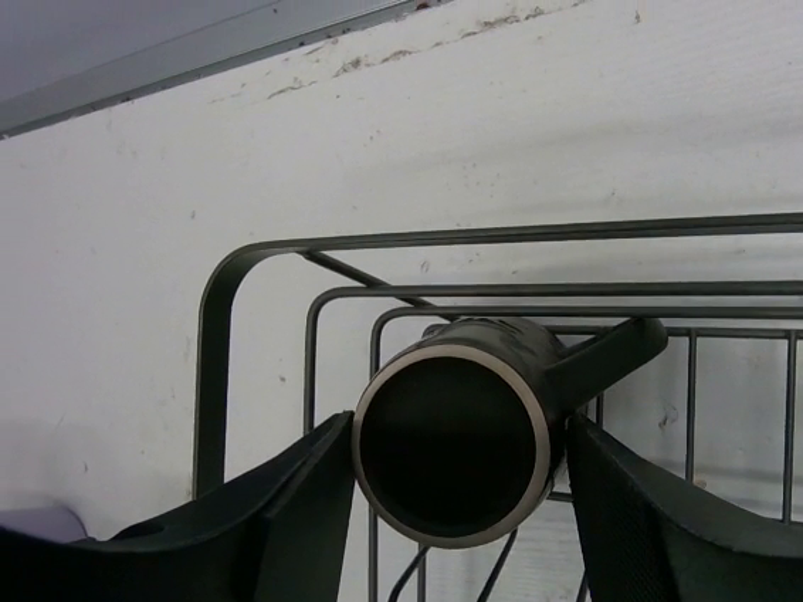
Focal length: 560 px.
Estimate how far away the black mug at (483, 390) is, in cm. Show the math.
True size ≈ 4.4 cm
Edges: (420, 341), (563, 454)
Size in the image = √((563 − 420)² + (454 − 341)²) = 182 px
Distance from the camera = focal length × true size ÷ size in the image = 560 × 4.4 ÷ 182 = 13.5 cm
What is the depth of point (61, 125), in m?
0.35
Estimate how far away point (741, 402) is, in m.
0.20
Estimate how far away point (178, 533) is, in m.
0.07
